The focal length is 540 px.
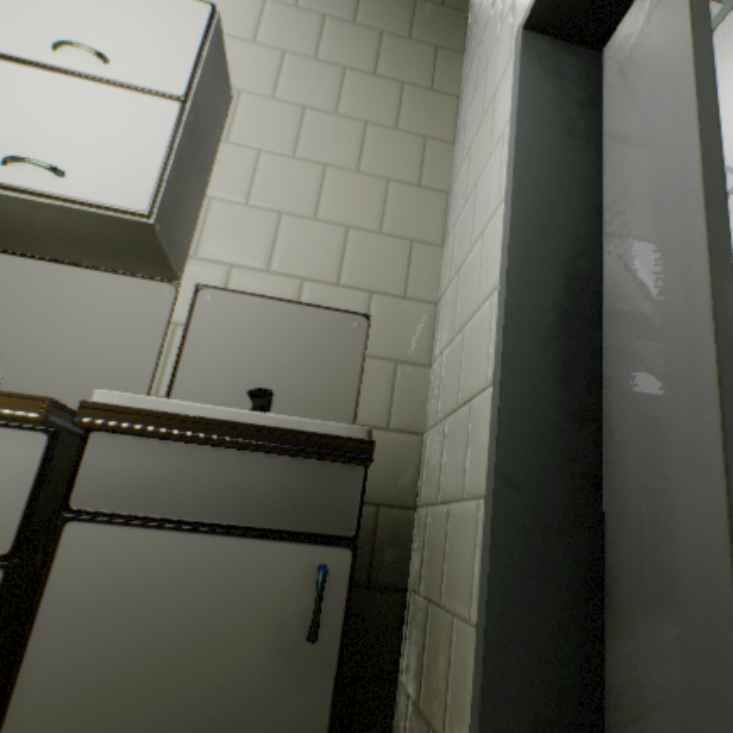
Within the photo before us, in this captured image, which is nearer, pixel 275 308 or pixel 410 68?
pixel 275 308

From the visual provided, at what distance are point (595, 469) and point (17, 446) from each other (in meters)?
1.19

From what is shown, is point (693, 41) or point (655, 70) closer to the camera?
point (693, 41)

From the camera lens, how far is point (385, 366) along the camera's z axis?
1.94m

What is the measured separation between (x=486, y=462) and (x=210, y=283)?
1226 mm

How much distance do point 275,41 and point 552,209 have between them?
1.62 meters

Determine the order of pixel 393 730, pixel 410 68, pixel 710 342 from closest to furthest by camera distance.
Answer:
1. pixel 710 342
2. pixel 393 730
3. pixel 410 68

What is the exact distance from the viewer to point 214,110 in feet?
6.39

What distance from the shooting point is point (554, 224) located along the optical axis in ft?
4.09

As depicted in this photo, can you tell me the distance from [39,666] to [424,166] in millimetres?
1942

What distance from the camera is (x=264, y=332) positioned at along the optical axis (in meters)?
1.92

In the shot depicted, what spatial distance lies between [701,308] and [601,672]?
2.29ft

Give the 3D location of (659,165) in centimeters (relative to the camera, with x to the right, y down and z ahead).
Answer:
(61, -42, 105)

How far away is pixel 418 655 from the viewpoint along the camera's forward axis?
1.49 metres

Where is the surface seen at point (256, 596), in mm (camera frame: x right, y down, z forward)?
(-219, 477, 1184)

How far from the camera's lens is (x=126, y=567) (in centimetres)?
118

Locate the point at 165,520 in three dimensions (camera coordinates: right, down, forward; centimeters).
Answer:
(-41, 32, 120)

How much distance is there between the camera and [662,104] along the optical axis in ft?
3.50

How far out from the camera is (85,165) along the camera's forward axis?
157 centimetres

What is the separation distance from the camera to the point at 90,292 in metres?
1.90

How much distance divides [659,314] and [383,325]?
44.3 inches

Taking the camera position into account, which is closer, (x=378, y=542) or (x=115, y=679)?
(x=115, y=679)

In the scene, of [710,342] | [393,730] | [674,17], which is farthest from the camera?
[393,730]
